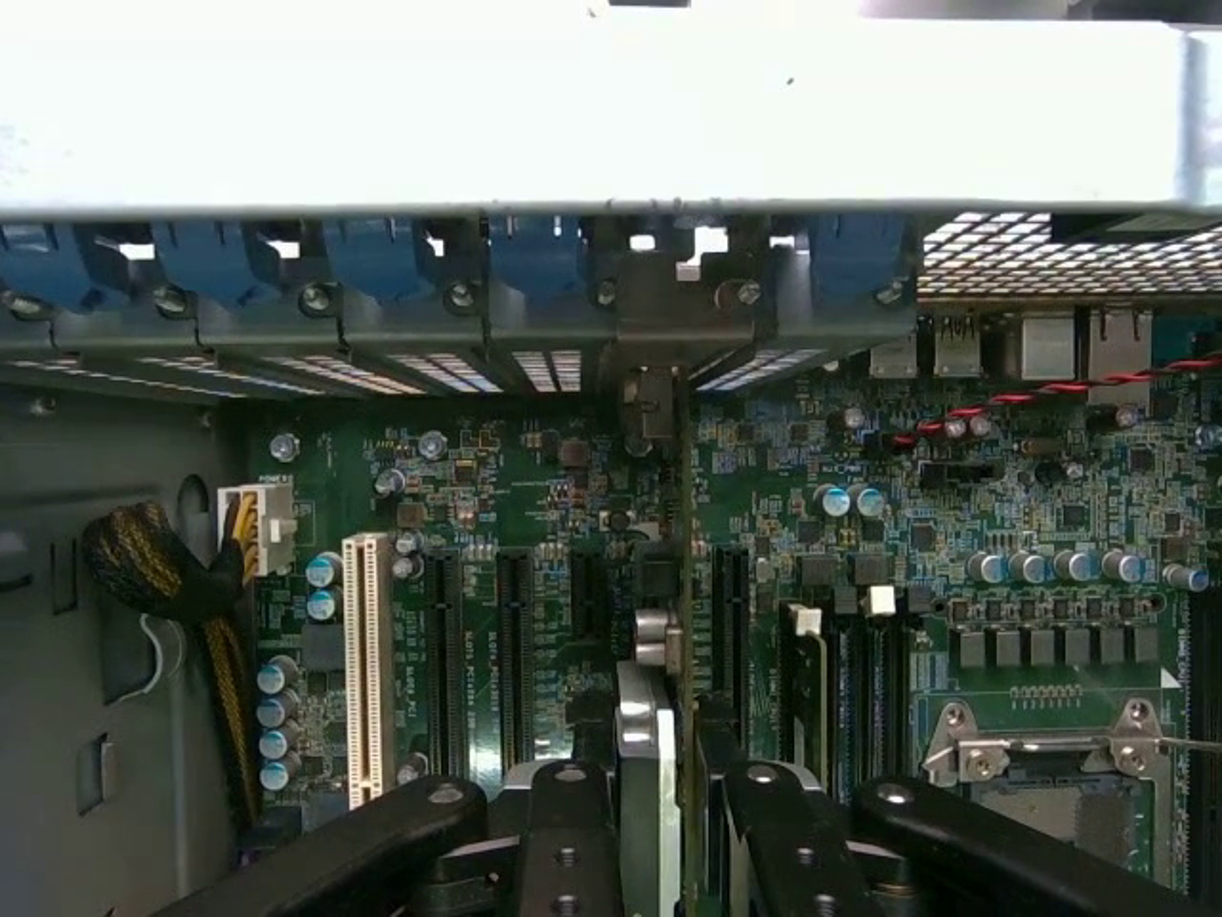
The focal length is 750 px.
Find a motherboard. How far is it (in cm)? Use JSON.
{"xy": [951, 610], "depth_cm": 22.3}
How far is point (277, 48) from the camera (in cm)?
6.5
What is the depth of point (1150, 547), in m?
0.23
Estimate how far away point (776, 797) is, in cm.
10.0
